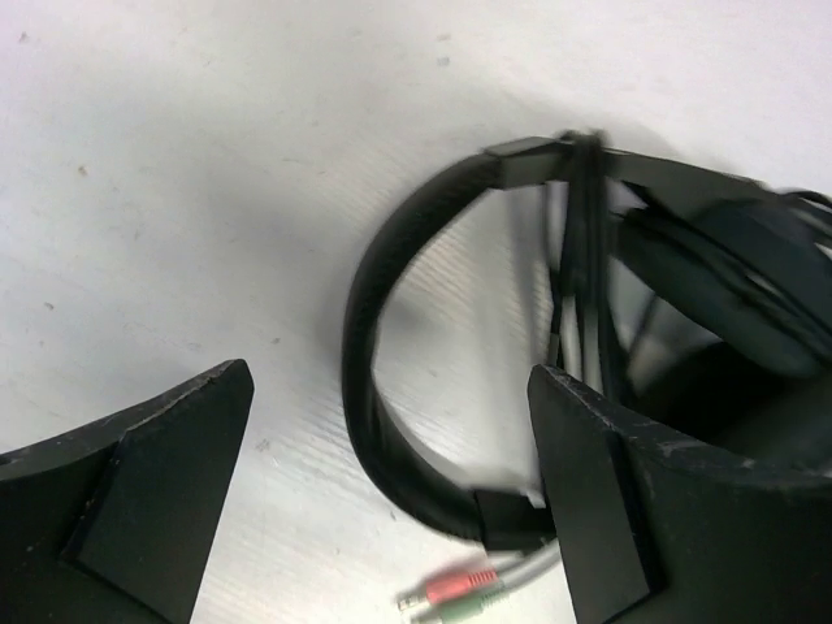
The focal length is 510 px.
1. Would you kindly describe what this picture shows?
A black headset with its cable bundled up lies on a pale, speckled surface, with two dark gripper fingers in the foreground and a red and a green plug near the bottom.
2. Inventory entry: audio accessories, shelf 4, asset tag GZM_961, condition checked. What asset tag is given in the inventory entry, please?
GZM_961
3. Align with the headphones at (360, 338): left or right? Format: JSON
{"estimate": "left"}
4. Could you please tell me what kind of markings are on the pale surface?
Small scattered dark specks
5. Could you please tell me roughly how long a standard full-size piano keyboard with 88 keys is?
About 1.2 metres
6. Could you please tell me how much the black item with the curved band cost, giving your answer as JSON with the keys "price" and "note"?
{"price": null, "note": "The price can't be told from the photo."}
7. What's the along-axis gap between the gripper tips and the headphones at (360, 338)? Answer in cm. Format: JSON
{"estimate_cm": 3.9}
